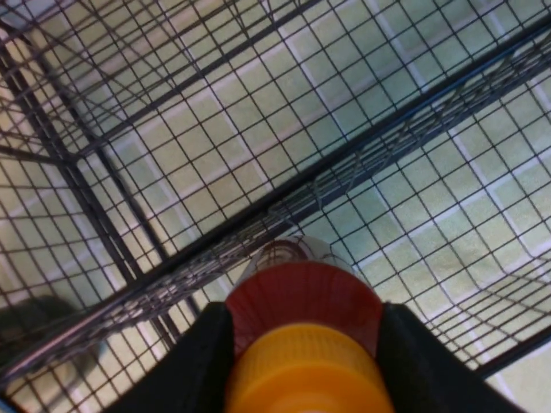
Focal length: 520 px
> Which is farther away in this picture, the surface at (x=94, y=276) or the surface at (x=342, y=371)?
The surface at (x=94, y=276)
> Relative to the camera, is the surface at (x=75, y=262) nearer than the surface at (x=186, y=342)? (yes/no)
No
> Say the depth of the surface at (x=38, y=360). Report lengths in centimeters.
About 13.3 cm
